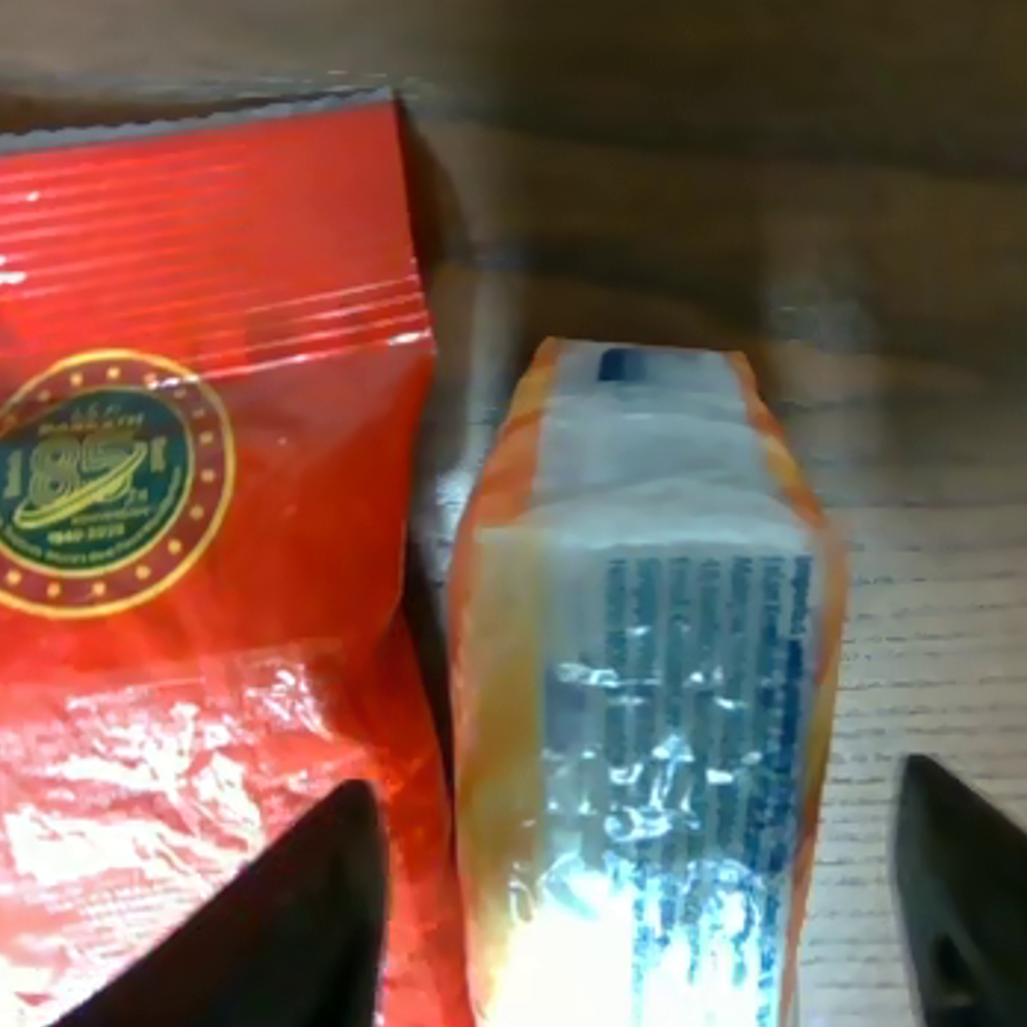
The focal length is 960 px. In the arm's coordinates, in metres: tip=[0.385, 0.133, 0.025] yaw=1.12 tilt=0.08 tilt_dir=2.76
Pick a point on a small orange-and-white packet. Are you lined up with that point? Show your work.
Small orange-and-white packet: pixel (641, 718)
Where the gripper would land: (615, 854)
Offset right in the picture ≈ 0.003 m
Offset up in the picture ≈ 0.027 m
Picture right, in the arm's axes = (cos(yaw), sin(yaw)) = (cos(1.12), sin(1.12)) = (0.436, 0.900)
Picture up, in the arm's axes = (-sin(yaw), cos(yaw)) = (-0.900, 0.436)
Move = offset right × picture right + offset up × picture up = 0.003 × (0.436, 0.900) + 0.027 × (-0.900, 0.436) = (-0.023, 0.014) m
Target = tip + move = (0.385, 0.133) + (-0.023, 0.014) = (0.362, 0.147) m
Length of the move = √((-0.023)² + 0.014²) = 0.027 m
Lined up (within 0.02 m)? 0.027 ≥ 0.02, so no
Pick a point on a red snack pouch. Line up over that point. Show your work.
Red snack pouch: pixel (10, 571)
Where the gripper would land: (615, 854)
Offset right in the picture ≈ -0.060 m
Offset up in the picture ≈ 0.027 m
Picture right, in the arm's axes = (cos(yaw), sin(yaw)) = (cos(1.12), sin(1.12)) = (0.436, 0.900)
Picture up, in the arm's axes = (-sin(yaw), cos(yaw)) = (-0.900, 0.436)
Move = offset right × picture right + offset up × picture up = -0.060 × (0.436, 0.900) + 0.027 × (-0.900, 0.436) = (-0.050, -0.042) m
Target = tip + move = (0.385, 0.133) + (-0.050, -0.042) = (0.335, 0.091) m
Length of the move = √((-0.050)² + (-0.042)²) = 0.065 m
Lined up before moving (within 0.02 m)? 0.065 ≥ 0.02, so no
